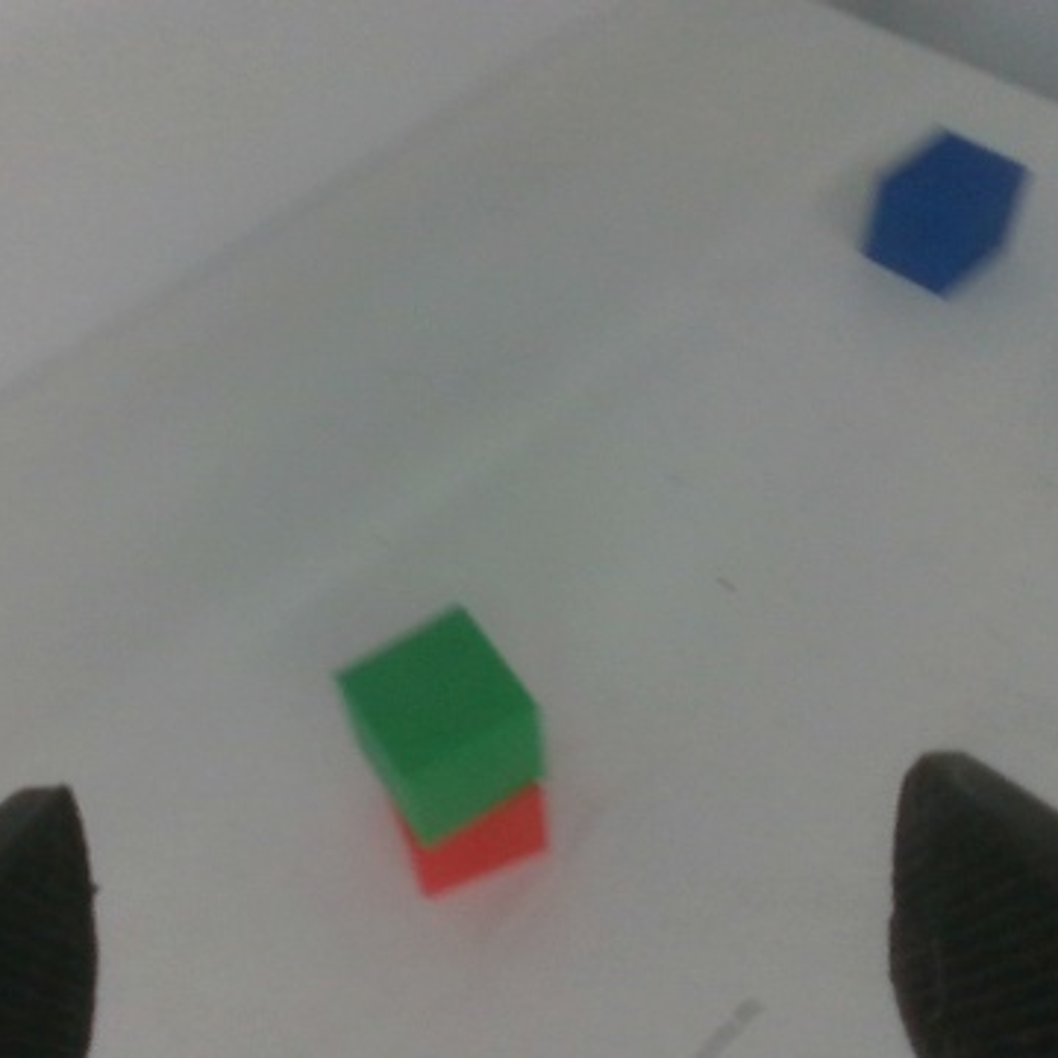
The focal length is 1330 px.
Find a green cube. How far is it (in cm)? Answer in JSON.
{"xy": [442, 709], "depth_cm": 44.3}
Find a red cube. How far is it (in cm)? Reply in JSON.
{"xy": [506, 836], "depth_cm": 49.7}
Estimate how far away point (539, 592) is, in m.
0.596
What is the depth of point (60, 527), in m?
0.658
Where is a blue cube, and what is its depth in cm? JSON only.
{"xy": [950, 189], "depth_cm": 66.4}
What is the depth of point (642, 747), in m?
0.540
